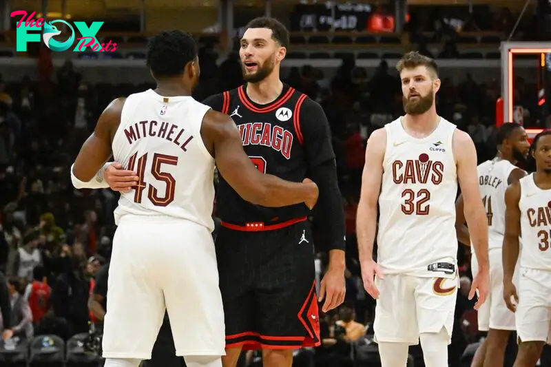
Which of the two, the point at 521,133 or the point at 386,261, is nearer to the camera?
the point at 386,261

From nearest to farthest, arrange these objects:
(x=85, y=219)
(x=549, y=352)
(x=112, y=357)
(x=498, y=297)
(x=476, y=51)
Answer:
(x=112, y=357)
(x=498, y=297)
(x=549, y=352)
(x=85, y=219)
(x=476, y=51)

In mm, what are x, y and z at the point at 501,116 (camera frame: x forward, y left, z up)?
(13023, -3152, 940)

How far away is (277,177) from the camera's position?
5.21 metres

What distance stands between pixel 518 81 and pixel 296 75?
480cm

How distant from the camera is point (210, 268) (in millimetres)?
4867

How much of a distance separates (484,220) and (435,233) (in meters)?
0.33

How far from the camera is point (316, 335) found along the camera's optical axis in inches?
218

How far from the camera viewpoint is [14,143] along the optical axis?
19438 millimetres

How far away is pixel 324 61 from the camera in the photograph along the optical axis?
22.6 metres

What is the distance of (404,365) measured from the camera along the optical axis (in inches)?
247

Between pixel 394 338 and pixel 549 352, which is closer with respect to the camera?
pixel 394 338

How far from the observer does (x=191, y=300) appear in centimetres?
479

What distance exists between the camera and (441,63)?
2238cm

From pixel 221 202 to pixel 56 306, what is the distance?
870 cm

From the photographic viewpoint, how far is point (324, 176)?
5.57m

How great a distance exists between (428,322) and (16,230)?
40.8ft

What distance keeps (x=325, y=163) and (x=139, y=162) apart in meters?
1.24

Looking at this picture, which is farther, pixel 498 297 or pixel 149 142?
pixel 498 297

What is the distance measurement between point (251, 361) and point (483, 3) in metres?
15.5

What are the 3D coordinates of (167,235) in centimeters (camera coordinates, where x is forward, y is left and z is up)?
(479, 55, -26)

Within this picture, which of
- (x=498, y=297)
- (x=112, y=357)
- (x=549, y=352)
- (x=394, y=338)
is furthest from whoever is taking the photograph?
(x=549, y=352)

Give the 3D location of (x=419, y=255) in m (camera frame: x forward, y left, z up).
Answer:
(6.14, -0.95, -0.48)
